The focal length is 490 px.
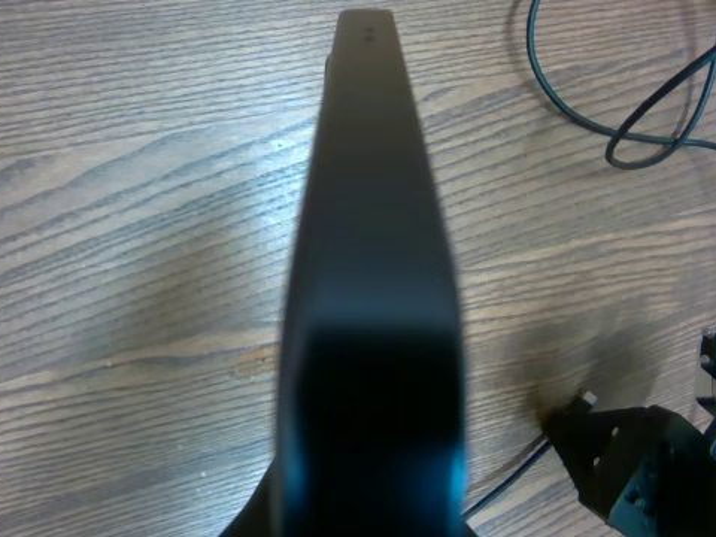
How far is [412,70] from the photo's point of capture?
313mm

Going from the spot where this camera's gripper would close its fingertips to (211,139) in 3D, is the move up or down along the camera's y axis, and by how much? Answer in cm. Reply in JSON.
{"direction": "up", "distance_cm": 11.0}

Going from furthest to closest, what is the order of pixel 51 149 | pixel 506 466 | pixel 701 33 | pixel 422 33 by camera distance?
1. pixel 701 33
2. pixel 506 466
3. pixel 422 33
4. pixel 51 149

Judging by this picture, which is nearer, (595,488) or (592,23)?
(595,488)

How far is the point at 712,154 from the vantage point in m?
0.379

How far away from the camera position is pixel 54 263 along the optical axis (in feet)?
0.865

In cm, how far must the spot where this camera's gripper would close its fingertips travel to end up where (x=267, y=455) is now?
22.7

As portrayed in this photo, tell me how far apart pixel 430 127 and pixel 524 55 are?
0.086 m

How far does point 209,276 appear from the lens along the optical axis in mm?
286

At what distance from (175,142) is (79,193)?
6.0cm

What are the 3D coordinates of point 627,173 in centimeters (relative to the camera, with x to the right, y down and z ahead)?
(19.5, -6.9, 35.9)

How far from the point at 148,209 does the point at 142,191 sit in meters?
0.011

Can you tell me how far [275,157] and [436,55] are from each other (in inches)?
4.95

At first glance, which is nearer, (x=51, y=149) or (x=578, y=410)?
(x=51, y=149)

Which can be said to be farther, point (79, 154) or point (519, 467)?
point (519, 467)

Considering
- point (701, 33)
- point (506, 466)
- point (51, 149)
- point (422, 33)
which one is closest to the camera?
point (51, 149)

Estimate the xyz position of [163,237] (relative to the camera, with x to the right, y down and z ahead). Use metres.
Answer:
(-0.114, -0.018, 0.278)

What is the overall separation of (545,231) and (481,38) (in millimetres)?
138

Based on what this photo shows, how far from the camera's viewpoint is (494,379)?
0.339m

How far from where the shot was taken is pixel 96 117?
0.266 m

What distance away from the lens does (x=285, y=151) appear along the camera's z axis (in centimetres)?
29.4

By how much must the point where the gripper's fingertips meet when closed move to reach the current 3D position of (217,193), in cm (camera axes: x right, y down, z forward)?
(-7.9, -7.9, 19.0)

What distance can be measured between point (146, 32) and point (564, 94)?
0.901 feet

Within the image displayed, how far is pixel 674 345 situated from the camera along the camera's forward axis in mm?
378

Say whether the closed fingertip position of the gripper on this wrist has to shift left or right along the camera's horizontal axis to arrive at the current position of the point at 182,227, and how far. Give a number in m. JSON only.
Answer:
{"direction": "left", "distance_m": 0.098}

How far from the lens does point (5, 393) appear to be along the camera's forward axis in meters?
0.260

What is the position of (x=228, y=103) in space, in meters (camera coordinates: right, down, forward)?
(-0.077, -0.098, 0.284)
